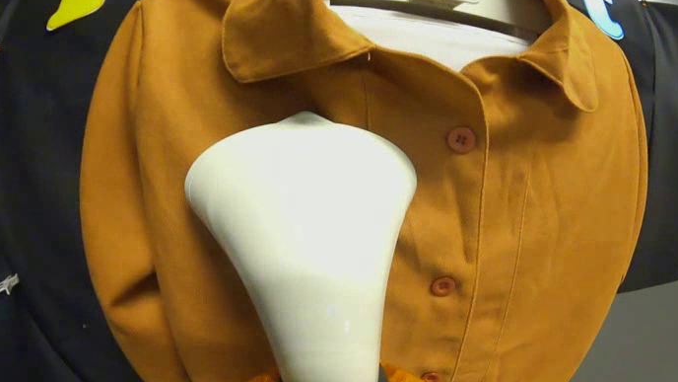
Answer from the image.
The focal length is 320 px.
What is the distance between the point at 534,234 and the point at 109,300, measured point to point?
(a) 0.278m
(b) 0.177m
a
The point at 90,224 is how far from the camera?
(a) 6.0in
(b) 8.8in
a
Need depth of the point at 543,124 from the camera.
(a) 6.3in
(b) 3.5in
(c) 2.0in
a
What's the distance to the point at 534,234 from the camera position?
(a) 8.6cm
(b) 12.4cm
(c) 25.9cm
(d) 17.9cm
d
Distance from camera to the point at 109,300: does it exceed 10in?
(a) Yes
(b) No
b
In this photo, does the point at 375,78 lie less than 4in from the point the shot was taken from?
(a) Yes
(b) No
b
